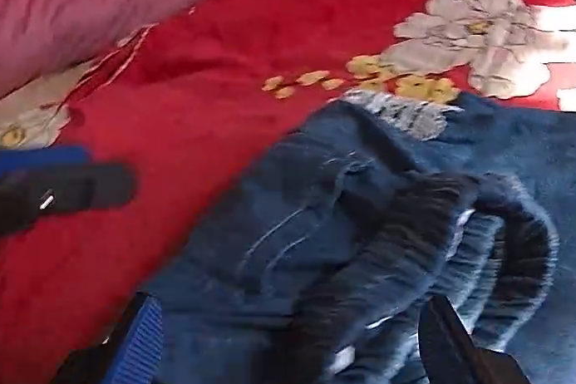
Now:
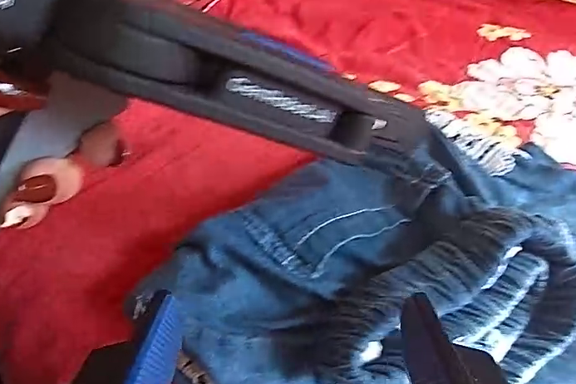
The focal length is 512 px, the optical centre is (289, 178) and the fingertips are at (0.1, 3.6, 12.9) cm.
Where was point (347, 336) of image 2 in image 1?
[312, 350]
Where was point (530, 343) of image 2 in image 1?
[497, 313]
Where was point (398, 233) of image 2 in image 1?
[337, 228]
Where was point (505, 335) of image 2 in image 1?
[472, 309]
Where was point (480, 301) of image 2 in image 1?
[443, 278]
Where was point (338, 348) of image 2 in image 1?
[307, 364]
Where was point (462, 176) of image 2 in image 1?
[395, 151]
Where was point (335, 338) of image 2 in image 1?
[301, 354]
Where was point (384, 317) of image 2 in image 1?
[346, 322]
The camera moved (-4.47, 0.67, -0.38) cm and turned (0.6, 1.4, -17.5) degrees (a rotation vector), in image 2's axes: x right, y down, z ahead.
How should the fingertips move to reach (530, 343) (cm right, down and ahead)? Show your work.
Match in image 1: (497, 313)
Lens distortion: too large to triangulate
Depth by eye ≈ 18.5 cm
Right of the camera ≈ 9.9 cm
Down from the camera ≈ 6.8 cm
From the fingertips = (right, down, depth) − fingertips = (9.9, 6.8, 18.5) − (0.1, 3.6, 12.9) = (9.8, 3.2, 5.6) cm
Would closing now pinch that exact spot? no
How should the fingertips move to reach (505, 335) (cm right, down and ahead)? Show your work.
Match in image 1: (472, 309)
Lens distortion: too large to triangulate
Depth by eye ≈ 18.7 cm
Right of the camera ≈ 8.7 cm
Down from the camera ≈ 6.3 cm
From the fingertips = (right, down, depth) − fingertips = (8.7, 6.3, 18.7) − (0.1, 3.6, 12.9) = (8.6, 2.7, 5.8) cm
Would closing now pinch that exact spot? no
